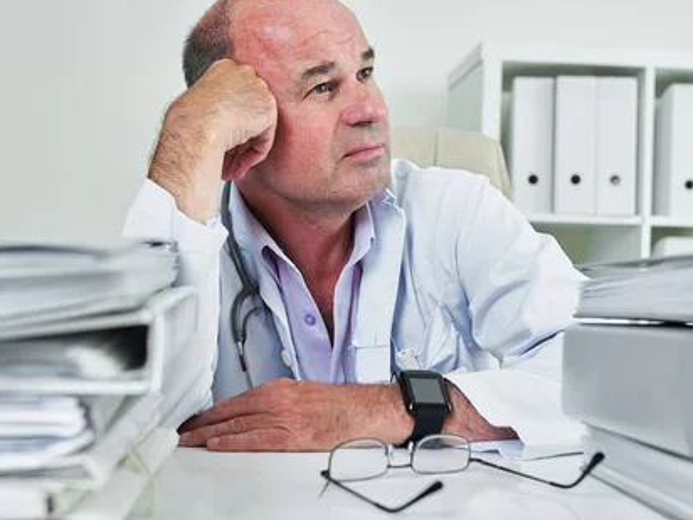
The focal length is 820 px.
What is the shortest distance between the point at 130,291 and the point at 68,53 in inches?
87.7

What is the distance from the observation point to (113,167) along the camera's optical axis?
243cm

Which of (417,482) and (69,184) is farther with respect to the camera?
(69,184)

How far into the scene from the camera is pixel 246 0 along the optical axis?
5.08 feet

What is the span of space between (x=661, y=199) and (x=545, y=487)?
1.85 meters

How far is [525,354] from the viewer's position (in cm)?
129

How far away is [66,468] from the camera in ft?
1.28

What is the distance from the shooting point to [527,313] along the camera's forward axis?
132cm

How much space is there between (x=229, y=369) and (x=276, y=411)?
0.59 meters

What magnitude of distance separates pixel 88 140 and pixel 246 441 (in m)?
1.82

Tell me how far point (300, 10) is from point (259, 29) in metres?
0.08

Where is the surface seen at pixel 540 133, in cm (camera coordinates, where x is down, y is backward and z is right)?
(-34, -224, 53)

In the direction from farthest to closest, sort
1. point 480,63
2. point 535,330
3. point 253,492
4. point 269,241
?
point 480,63 → point 269,241 → point 535,330 → point 253,492

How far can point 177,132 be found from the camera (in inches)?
48.2

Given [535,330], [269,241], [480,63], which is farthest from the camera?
[480,63]

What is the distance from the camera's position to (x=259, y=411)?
0.93 meters

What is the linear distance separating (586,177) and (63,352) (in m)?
2.01

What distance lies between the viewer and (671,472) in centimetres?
49

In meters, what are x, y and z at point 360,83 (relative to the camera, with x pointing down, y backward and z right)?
(-0.32, -1.51, 0.03)

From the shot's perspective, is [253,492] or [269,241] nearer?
[253,492]

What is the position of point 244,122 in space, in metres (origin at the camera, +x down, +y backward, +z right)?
(-0.22, -1.30, -0.16)

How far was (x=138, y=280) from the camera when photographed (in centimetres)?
41
